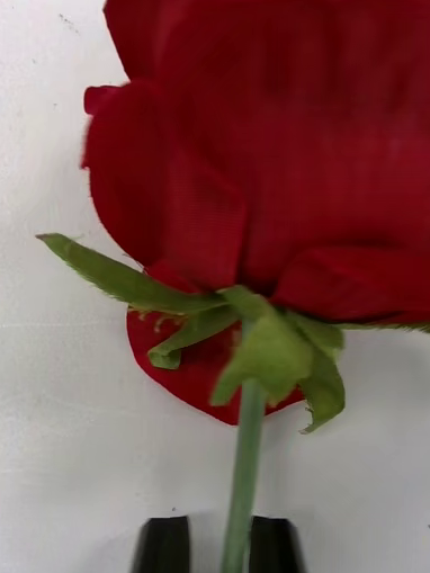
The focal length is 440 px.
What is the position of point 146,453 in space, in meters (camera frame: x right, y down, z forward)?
(-0.017, 0.043, 0.112)

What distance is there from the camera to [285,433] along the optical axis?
0.12m

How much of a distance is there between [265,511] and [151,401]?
4.3 centimetres

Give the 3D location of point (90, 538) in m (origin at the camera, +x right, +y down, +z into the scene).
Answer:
(-0.031, 0.063, 0.106)

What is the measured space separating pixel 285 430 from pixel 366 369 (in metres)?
0.03

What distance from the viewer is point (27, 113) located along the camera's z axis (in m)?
0.12

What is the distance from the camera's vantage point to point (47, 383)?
0.362 feet

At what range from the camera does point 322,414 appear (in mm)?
115

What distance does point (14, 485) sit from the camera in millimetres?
106

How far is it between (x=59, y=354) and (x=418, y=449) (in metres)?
0.10

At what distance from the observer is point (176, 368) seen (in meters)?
0.11

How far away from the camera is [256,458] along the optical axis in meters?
0.11

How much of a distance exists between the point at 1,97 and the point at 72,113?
1.8cm

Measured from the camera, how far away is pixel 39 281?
11.4 centimetres

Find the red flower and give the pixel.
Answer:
(303, 153)
